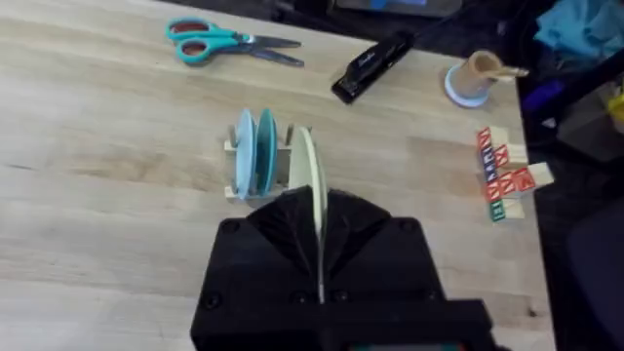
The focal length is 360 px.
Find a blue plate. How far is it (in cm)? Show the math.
Pixel: (267, 133)
Edge pixels: (265, 193), (267, 109)
Apparent size = √((267 − 265)² + (193 − 109)²) = 84 px
Physical size ≈ 10.2 cm
Distance from the camera = focal length × physical size / apparent size = 360 × 10.2 / 84 = 43.7 cm
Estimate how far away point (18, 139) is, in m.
0.470
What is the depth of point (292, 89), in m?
0.570
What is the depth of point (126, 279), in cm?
43.1
